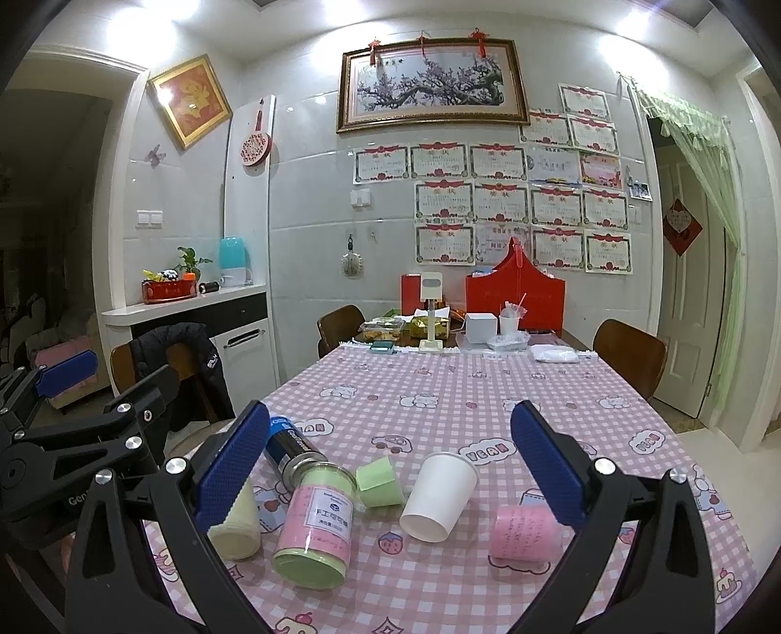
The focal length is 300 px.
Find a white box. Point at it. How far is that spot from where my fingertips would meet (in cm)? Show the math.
Where the fingertips would meet: pixel (392, 401), depth ~ 12.9 cm
White box: pixel (481, 324), depth ~ 95.7 cm
Forward = object depth - fingertip depth = 95.7 - 12.9 = 82.8 cm
Right of the fingertips ~ 29.7 cm
Down from the fingertips ~ -1.6 cm
Total distance = sqrt(forward**2 + right**2 + down**2) = sqrt(82.8**2 + 29.7**2 + (-1.6)**2) = 88.0 cm
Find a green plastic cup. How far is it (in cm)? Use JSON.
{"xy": [378, 483], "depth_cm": 29.3}
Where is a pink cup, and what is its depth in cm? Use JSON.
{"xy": [527, 533], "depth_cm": 20.0}
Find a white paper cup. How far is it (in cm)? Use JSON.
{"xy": [445, 483], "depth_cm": 27.6}
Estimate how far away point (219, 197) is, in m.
1.520
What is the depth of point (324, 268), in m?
1.516
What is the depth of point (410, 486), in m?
0.345
